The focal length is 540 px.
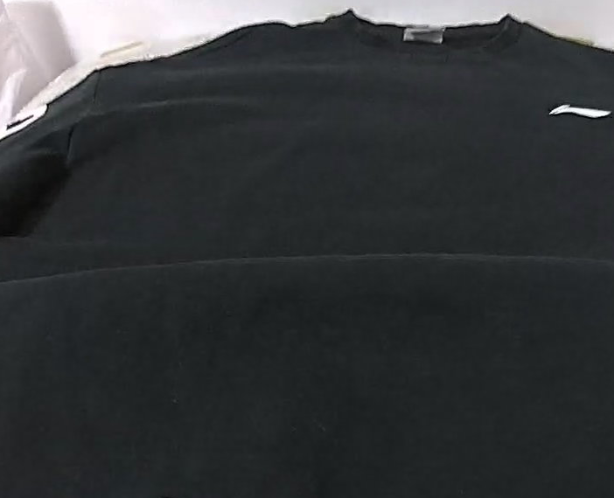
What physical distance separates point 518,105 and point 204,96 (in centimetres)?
23.1

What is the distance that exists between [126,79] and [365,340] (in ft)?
1.238

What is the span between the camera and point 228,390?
0.178 meters

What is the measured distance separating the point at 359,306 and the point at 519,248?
0.296 ft

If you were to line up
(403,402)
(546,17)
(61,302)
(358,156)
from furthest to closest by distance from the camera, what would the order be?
(546,17) > (358,156) > (61,302) > (403,402)

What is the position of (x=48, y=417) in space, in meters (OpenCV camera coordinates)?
(-0.102, 0.058, 0.184)

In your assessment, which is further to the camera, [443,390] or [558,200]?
[558,200]

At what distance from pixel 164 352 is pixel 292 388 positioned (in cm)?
5.2

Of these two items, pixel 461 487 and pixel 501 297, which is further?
pixel 501 297

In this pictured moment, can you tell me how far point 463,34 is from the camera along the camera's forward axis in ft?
1.534

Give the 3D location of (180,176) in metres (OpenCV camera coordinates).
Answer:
(-0.079, -0.046, 0.327)

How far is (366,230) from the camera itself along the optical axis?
0.854 feet

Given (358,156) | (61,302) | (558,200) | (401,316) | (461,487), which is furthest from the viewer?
(358,156)

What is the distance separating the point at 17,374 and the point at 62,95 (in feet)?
1.221

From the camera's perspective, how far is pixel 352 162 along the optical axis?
12.24 inches

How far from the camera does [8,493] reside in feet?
0.535

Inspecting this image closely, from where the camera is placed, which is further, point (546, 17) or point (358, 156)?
point (546, 17)

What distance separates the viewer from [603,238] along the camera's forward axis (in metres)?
0.235

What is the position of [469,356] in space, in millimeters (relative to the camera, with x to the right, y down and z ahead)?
(55, 36, 176)

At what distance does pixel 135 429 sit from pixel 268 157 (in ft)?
0.635

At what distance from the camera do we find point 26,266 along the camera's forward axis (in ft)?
0.951

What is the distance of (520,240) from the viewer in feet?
0.792

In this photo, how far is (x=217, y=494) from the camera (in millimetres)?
154
